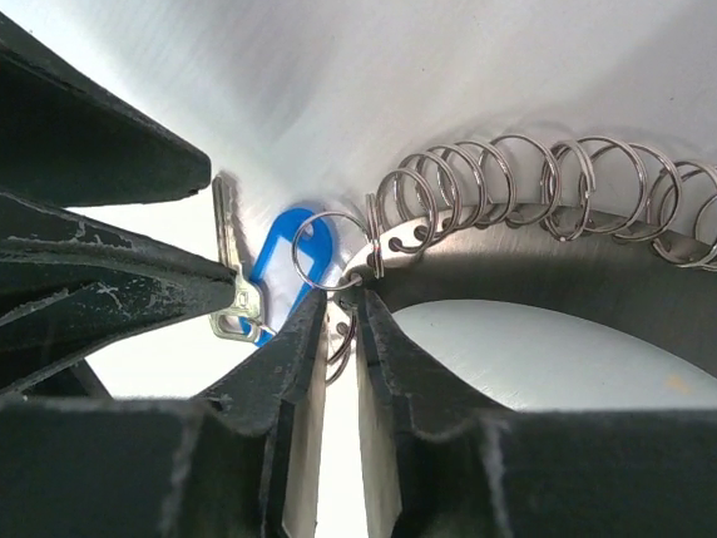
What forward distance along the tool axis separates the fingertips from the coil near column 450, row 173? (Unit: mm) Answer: 17 millimetres
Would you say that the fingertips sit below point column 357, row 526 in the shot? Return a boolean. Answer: false
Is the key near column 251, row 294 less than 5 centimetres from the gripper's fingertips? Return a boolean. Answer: true
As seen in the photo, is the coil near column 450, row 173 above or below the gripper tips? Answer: above
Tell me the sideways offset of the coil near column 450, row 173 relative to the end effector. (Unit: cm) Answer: 2.8 centimetres to the right
